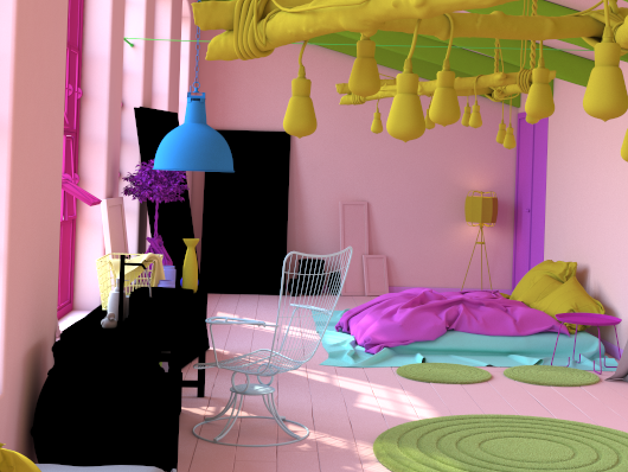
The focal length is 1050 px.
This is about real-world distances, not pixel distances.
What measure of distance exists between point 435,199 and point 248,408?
7.46 meters

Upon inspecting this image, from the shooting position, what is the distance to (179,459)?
20.7 feet

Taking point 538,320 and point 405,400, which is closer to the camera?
point 405,400

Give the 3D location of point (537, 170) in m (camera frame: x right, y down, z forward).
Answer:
(2.88, -0.85, 13.45)

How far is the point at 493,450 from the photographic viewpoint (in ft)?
21.4

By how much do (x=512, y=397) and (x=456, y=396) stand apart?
44cm

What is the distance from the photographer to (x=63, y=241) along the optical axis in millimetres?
6976

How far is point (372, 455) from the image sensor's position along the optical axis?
650 cm

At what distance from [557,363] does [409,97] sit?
7539 mm

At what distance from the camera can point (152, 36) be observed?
9384 millimetres

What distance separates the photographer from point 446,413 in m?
7.66

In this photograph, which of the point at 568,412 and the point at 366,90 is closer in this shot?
the point at 366,90

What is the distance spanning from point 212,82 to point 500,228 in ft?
14.7

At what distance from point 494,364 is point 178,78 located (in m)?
4.91

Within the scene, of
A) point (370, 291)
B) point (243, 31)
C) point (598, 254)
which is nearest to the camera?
point (243, 31)

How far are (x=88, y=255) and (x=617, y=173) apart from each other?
5.42 meters

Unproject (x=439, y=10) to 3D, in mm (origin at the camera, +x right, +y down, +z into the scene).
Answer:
(305, -550, 2525)

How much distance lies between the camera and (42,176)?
17.3 ft

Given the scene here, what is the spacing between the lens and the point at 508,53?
1078 cm

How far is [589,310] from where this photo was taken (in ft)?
33.6

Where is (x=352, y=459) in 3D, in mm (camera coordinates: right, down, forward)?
(233, 1334, 6409)

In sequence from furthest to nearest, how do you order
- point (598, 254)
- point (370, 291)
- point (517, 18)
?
point (370, 291) → point (598, 254) → point (517, 18)

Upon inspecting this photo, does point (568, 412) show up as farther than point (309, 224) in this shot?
No
